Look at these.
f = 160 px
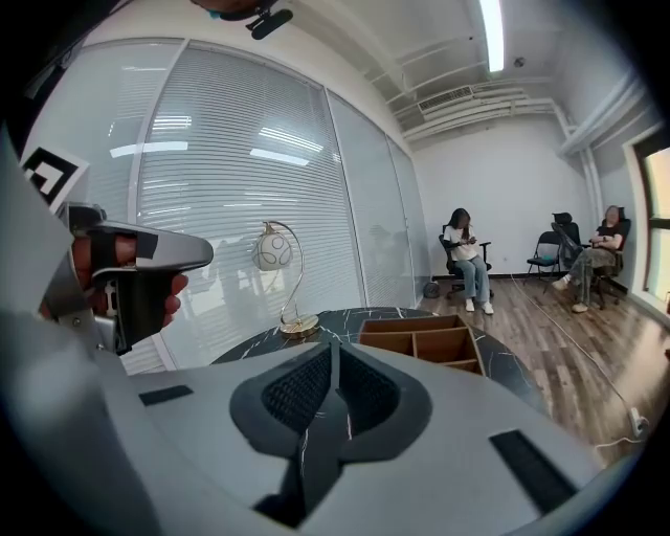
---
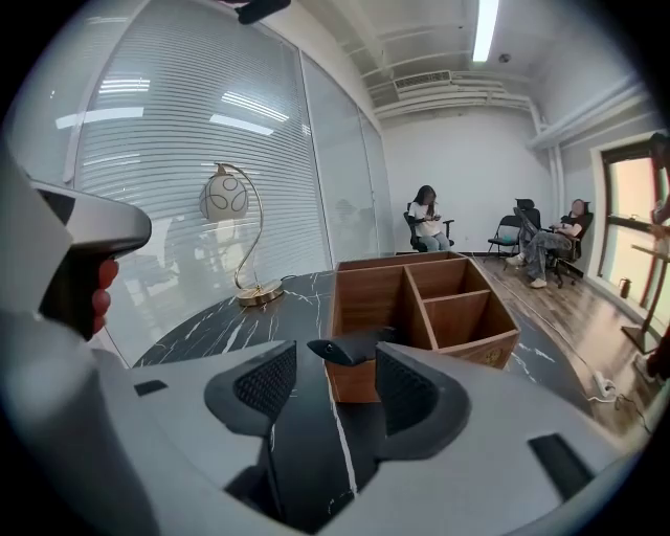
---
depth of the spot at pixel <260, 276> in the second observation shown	2 ft.
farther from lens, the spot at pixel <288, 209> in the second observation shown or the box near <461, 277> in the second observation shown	The spot at pixel <288, 209> in the second observation shown.
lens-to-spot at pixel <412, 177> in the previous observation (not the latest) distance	8 ft.
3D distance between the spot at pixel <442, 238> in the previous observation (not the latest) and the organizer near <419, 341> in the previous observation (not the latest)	8 ft.
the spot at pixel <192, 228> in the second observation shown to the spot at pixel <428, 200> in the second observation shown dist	7 ft.
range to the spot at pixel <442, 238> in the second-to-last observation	7 ft.
